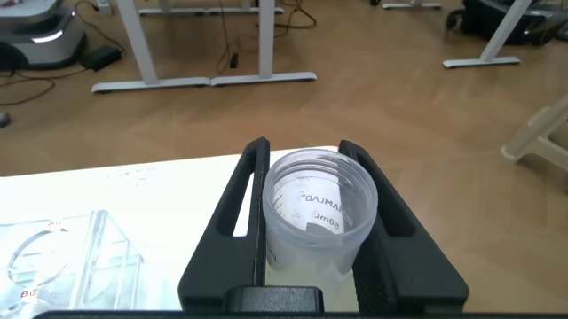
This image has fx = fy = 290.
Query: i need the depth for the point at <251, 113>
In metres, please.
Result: 1.42m
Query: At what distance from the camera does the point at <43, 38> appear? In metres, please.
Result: 1.47m
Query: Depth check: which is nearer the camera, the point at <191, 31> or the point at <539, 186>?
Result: The point at <539, 186>
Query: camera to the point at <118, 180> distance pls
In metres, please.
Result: 0.26m
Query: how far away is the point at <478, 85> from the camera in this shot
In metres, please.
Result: 1.71m
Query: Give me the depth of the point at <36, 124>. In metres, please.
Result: 1.29m
